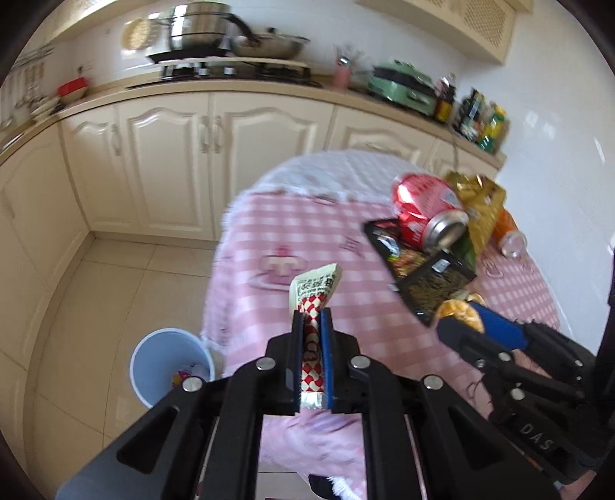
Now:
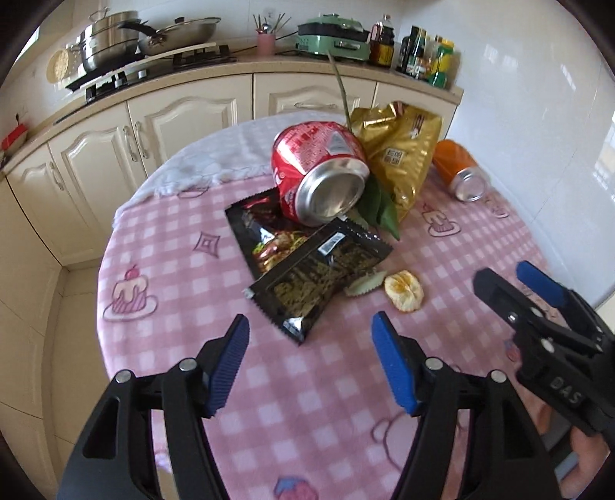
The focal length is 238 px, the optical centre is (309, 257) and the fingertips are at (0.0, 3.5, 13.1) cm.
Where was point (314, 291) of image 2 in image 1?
[436, 294]
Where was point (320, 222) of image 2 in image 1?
[434, 250]
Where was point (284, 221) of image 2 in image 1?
[401, 242]
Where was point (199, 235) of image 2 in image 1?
[342, 237]
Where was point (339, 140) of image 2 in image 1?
[452, 196]
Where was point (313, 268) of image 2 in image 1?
[431, 279]
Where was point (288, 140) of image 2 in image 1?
[412, 185]
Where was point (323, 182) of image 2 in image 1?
[448, 225]
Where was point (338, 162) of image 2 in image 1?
[456, 213]
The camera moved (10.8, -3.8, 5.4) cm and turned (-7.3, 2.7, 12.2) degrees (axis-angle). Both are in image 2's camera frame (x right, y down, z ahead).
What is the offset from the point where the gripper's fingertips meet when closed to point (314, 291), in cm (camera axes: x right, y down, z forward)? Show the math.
In image 1: (436, 294)
Lens distortion: too large to triangulate
Estimated depth ≈ 15.4 cm
Right of the camera = (x - centre x) * depth / focal length = (314 - 309) * 15.4 / 238 = 0.3 cm
Down from the camera = (y - centre y) * depth / focal length = (291 - 257) * 15.4 / 238 = 2.2 cm
Offset = (right, down, depth) - fingertips = (0.3, 2.2, 15.4) - (0.0, 3.5, 13.1) = (0.3, -1.3, 2.3) cm
Would closing now pinch that exact spot? no
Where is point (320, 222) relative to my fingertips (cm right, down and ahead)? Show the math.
In image 1: (434, 250)
Lens distortion: too large to triangulate
Estimated depth ≈ 18.2 cm
Right of the camera = (x - centre x) * depth / focal length = (320 - 309) * 18.2 / 238 = 0.8 cm
Down from the camera = (y - centre y) * depth / focal length = (222 - 257) * 18.2 / 238 = -2.7 cm
Offset = (right, down, depth) - fingertips = (0.8, -2.7, 18.2) - (0.0, 3.5, 13.1) = (0.8, -6.2, 5.1) cm
Would closing now pinch that exact spot? no
